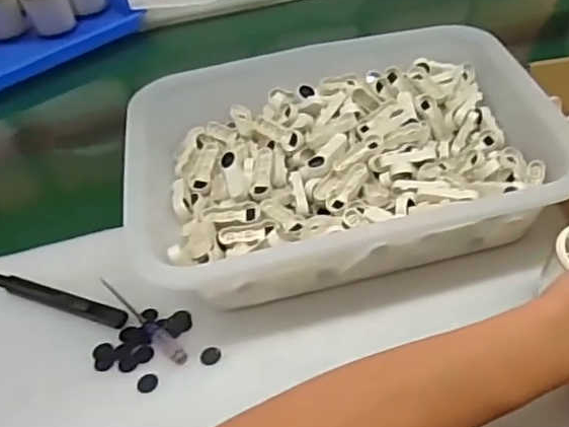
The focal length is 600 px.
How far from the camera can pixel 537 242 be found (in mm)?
484

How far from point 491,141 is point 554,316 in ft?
0.845

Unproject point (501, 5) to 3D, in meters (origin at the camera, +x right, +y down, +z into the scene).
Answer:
(0.408, -0.389, 1.084)

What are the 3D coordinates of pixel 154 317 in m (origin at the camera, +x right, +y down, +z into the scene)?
(-0.102, 0.084, 0.493)

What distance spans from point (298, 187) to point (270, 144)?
6.1 centimetres

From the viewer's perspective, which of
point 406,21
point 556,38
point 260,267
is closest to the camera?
point 260,267

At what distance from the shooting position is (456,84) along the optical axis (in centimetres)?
56.2

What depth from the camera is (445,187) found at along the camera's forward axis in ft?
1.555

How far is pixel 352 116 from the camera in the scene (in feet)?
1.805

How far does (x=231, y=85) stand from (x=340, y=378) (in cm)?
39.3

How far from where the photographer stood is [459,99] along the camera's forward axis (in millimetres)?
555

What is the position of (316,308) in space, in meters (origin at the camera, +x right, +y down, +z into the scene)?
(0.027, 0.076, 0.475)

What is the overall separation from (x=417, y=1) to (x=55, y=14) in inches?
26.85

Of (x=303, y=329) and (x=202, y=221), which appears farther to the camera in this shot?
(x=202, y=221)

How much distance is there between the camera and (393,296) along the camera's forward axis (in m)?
0.473

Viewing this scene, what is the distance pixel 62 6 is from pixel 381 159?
581mm

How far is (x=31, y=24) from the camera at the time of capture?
87.7 cm

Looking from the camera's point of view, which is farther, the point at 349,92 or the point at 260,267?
the point at 349,92

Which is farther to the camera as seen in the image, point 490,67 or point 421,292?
point 490,67

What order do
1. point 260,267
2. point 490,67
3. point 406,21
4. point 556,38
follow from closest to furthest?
point 260,267 < point 490,67 < point 556,38 < point 406,21

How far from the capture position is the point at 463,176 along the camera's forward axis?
496mm

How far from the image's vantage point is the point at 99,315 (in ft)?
1.629

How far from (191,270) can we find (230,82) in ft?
0.789
